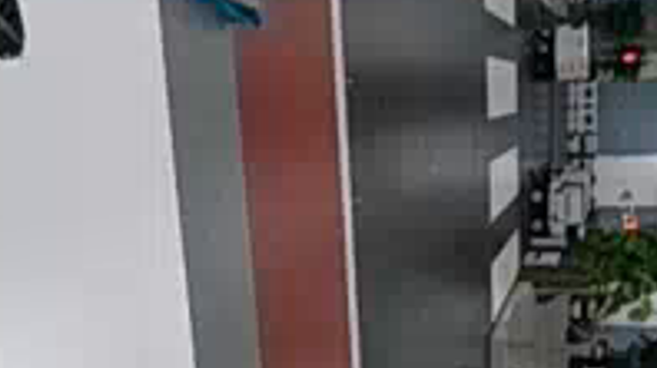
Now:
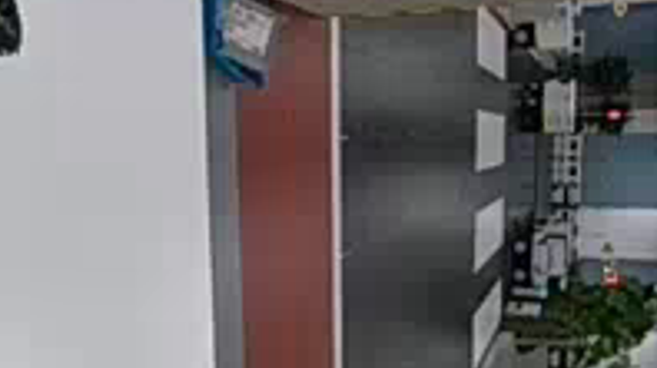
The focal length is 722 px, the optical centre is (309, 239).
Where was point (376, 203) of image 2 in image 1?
[387, 152]
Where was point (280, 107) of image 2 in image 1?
[280, 54]
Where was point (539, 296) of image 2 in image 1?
[557, 245]
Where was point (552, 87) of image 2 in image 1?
[564, 33]
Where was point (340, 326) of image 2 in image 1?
[353, 275]
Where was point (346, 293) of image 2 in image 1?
[359, 242]
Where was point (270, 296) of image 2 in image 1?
[280, 244]
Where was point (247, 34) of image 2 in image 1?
out of view
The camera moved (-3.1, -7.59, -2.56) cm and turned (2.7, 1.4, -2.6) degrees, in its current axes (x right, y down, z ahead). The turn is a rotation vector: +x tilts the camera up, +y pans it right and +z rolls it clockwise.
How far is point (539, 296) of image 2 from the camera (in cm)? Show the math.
Match in image 1: (557, 245)
Lens distortion: small
Corrected for the turn = (557, 245) rotated by (-2.7, -1.4, 2.6) degrees = (537, 290)
Disparity in y = 290 - 296 = -6 px, too small to triangulate
Estimated depth ~ 932.7 cm
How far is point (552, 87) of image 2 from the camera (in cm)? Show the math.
Match in image 1: (564, 33)
Lens distortion: small
Corrected for the turn = (564, 33) rotated by (-2.7, -1.4, 2.6) degrees = (550, 82)
Disparity in y = 82 - 87 = -5 px, too small to triangulate
Estimated depth ~ 1036.1 cm
